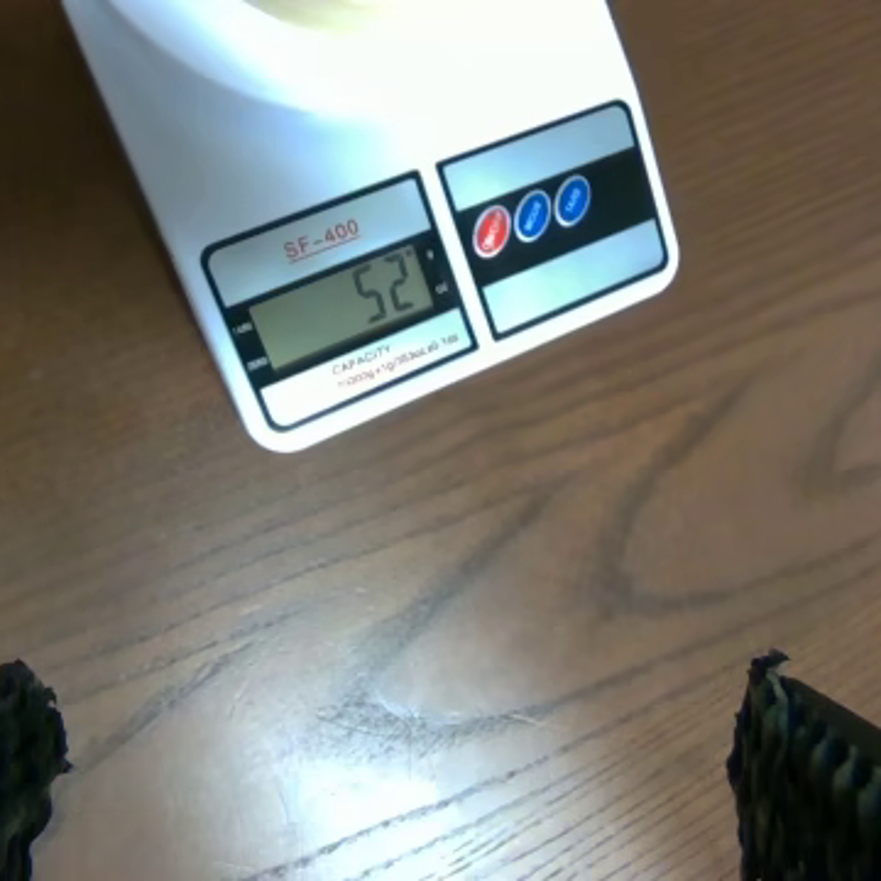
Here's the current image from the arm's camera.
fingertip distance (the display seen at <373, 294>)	6.1in
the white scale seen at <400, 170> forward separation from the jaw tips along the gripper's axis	6.6in
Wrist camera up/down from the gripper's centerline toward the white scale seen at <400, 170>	Up
